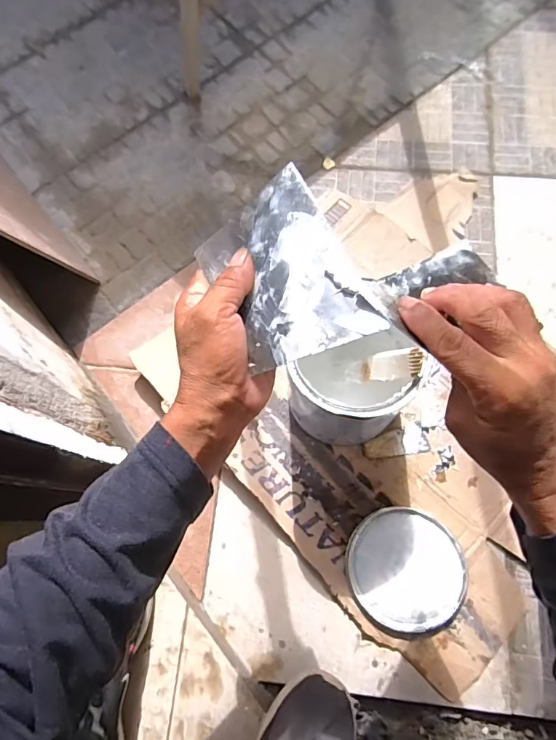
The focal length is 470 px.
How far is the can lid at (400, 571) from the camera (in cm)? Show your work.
Edge pixels: (406, 507), (406, 637)
Actual size ≈ 16.9 cm
Apparent size = 637 − 507 = 130 px
Distance from the camera = focal length × actual size ÷ apparent size = 470 × 16.9 ÷ 130 = 61.1 cm
